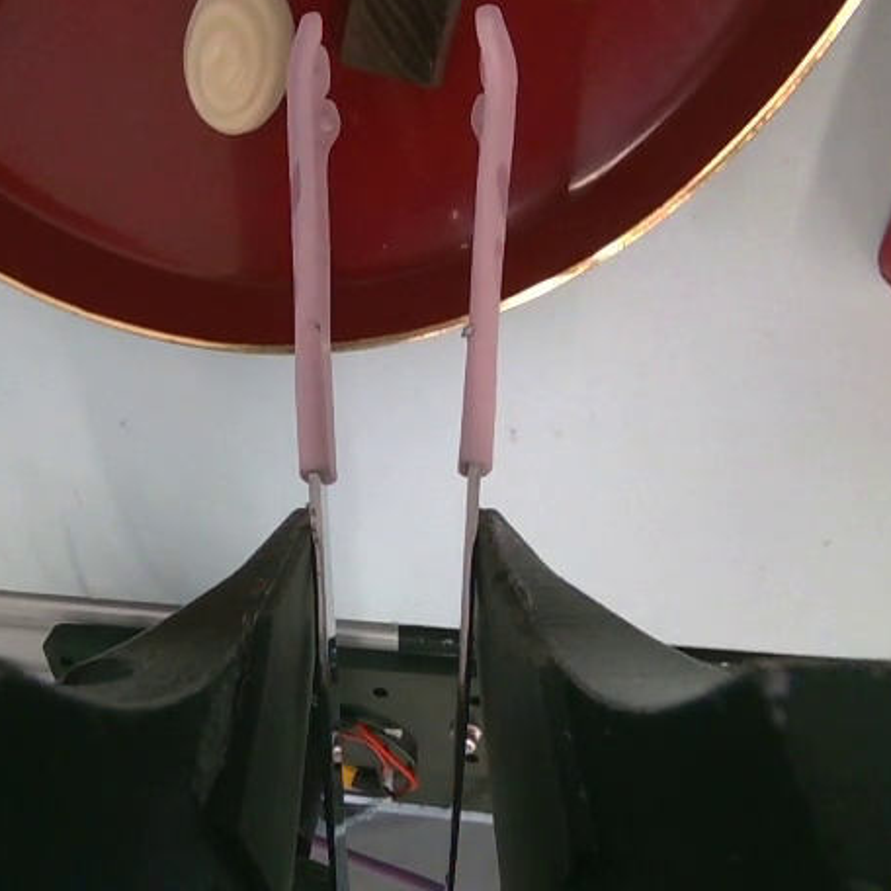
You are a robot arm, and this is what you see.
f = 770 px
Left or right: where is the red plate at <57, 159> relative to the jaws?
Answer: Left
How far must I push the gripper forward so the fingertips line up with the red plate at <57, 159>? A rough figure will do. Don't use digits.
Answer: One hundred twenty-two millimetres
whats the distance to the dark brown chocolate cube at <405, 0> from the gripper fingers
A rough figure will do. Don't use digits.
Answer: One hundred nineteen millimetres
